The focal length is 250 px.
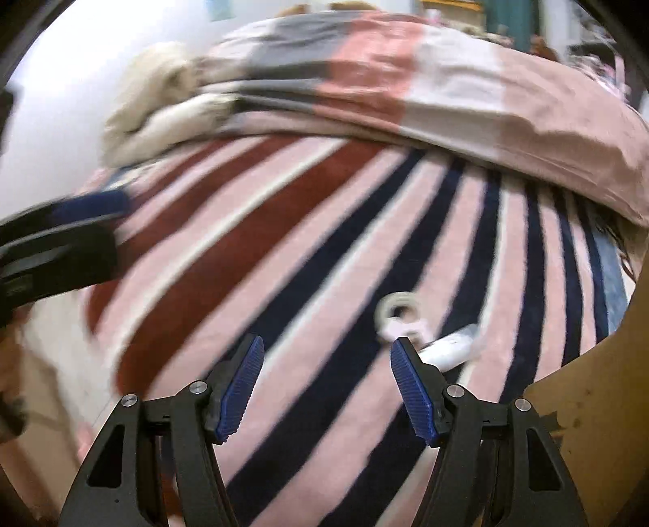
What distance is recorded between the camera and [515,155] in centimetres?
25.4

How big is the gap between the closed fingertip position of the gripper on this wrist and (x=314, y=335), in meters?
0.059

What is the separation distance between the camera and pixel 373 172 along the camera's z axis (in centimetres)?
31.8

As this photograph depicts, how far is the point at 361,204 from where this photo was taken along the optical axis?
0.901ft

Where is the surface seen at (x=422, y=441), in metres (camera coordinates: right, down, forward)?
(0.066, 0.111, 0.131)

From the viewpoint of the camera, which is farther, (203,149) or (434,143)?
(203,149)

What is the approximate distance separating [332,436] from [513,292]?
203mm

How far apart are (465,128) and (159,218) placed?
18.36 inches

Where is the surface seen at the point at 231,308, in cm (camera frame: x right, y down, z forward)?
(-7.9, 2.8, 20.3)

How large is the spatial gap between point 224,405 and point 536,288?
0.278 m

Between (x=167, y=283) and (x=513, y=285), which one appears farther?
(x=167, y=283)

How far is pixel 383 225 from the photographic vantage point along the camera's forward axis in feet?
0.824

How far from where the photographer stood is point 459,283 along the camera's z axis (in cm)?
20.1

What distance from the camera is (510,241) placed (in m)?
0.228

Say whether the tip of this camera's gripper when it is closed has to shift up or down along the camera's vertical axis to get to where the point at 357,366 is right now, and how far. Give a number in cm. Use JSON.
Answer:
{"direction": "down", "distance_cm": 2.8}

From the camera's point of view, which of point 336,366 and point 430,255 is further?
point 430,255

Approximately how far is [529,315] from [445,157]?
293 mm

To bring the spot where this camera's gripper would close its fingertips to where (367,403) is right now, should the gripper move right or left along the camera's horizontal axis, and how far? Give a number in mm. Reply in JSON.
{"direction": "right", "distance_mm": 29}

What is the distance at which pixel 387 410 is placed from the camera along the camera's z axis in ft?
0.488

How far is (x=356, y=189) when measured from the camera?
29.3cm

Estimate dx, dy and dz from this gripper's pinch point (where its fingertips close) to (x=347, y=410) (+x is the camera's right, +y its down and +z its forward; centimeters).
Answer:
(1.5, 5.4, 2.3)

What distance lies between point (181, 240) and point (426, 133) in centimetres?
37.7

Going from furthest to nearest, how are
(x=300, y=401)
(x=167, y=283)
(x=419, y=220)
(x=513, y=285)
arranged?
1. (x=419, y=220)
2. (x=167, y=283)
3. (x=513, y=285)
4. (x=300, y=401)

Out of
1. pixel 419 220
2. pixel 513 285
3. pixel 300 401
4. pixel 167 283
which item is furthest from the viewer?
pixel 419 220

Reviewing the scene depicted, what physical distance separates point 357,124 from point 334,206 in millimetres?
203

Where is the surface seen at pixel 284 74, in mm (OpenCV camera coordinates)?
(-76, -387, 360)

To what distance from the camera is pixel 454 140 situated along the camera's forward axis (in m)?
0.301
